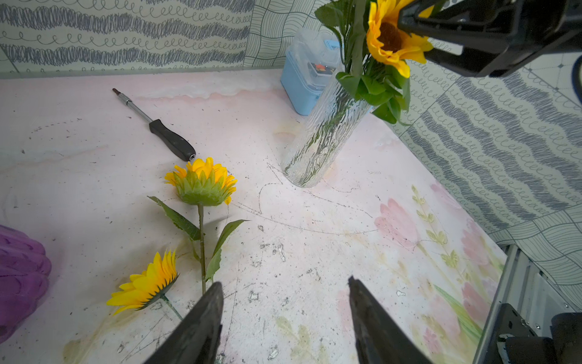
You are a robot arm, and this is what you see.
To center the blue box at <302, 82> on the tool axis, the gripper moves 3.6 cm right and 5.8 cm up.
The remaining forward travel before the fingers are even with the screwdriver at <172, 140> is 25.2 cm.
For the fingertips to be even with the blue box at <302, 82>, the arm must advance 43.8 cm.
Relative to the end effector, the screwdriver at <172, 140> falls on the left.
